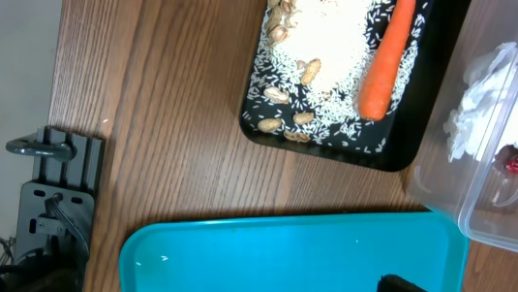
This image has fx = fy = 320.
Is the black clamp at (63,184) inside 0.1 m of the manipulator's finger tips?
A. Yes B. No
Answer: B
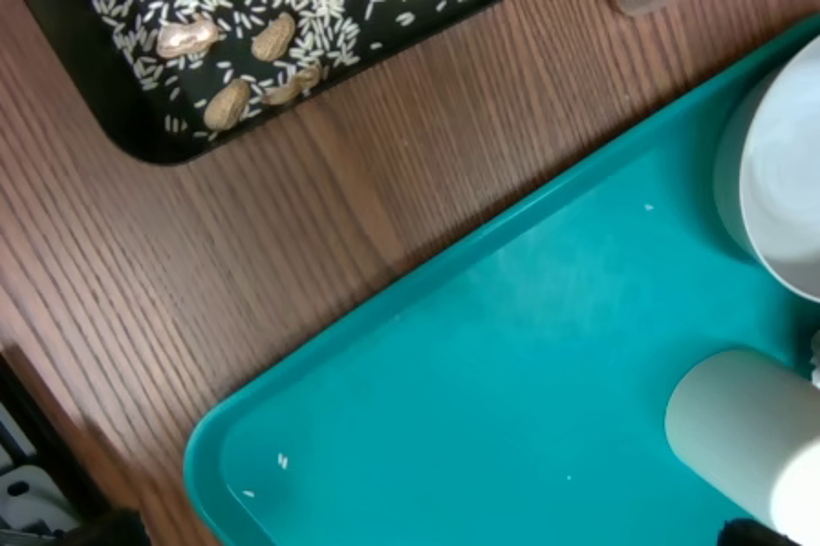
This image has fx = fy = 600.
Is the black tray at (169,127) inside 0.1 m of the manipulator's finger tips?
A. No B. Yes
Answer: A
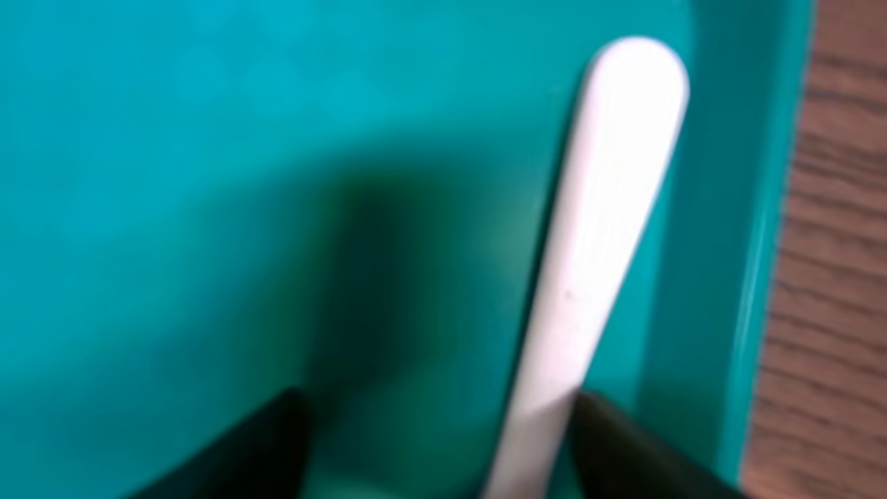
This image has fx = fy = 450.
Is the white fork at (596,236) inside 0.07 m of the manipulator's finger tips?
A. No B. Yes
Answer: B
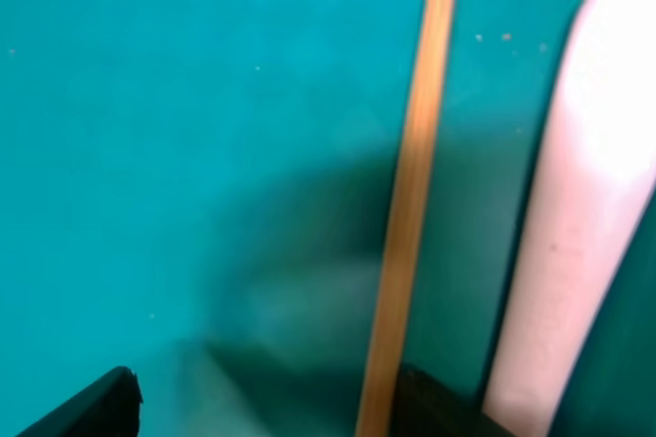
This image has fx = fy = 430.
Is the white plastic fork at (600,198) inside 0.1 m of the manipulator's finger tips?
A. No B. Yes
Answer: B
